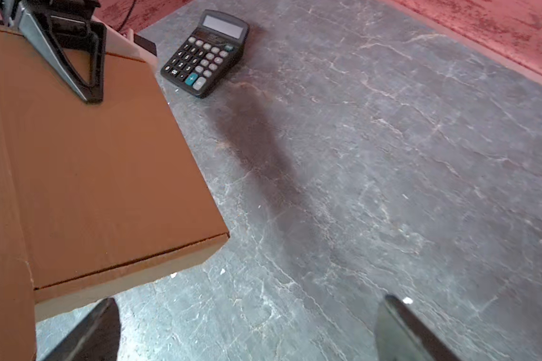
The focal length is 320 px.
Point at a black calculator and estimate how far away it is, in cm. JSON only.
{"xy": [207, 54], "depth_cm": 54.8}
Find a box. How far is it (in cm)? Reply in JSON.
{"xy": [64, 205], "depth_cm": 19.2}
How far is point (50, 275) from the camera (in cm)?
16.5
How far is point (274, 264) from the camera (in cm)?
34.2
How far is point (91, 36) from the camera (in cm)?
28.4
